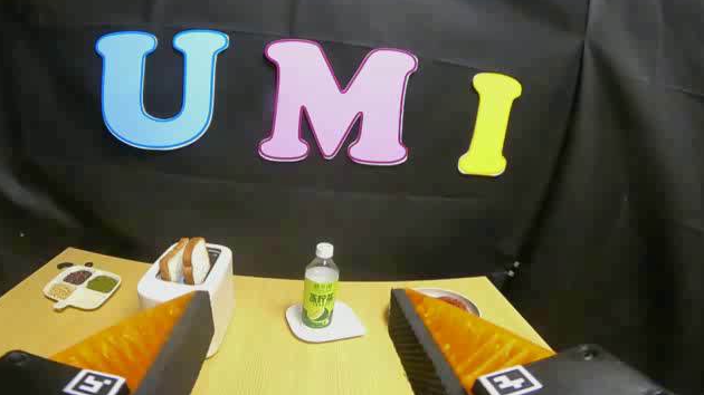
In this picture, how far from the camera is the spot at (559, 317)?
90.6 cm
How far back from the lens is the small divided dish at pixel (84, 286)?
65.5 cm
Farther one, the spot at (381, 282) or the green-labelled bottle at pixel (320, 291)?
the spot at (381, 282)
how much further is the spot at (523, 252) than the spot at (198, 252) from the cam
44.0 cm
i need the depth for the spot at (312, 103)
76.2 cm
